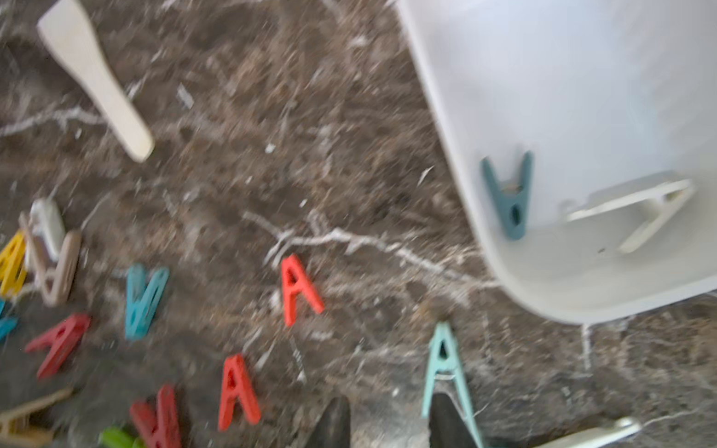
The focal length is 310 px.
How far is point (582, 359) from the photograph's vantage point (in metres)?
0.193

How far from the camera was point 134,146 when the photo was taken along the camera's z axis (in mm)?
314

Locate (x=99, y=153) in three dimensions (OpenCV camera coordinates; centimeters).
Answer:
(-24.6, -6.2, 32.6)

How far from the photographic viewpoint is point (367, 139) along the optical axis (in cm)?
26.0

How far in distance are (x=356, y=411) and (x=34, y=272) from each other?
32.7 cm

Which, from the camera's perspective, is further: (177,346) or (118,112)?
(118,112)

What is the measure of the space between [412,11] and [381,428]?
0.877 ft

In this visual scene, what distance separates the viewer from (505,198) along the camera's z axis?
211 mm

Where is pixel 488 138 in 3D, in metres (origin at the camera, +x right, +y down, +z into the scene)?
(0.100, -0.060, 0.230)

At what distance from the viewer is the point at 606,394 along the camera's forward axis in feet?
0.612

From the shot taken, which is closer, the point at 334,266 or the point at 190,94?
the point at 334,266

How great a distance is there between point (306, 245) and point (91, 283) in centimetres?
20.7

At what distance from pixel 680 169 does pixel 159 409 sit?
16.21 inches

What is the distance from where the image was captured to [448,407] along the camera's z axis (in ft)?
0.268

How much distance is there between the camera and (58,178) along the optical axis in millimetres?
334

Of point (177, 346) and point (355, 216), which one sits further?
point (177, 346)

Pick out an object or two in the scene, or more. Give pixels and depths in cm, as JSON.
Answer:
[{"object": "white pin", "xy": [663, 191], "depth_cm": 18.3}, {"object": "pale teal pin", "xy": [446, 368], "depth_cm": 20.5}, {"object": "dark teal pin", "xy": [508, 196], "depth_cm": 21.1}]

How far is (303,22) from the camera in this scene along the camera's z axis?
29.4cm
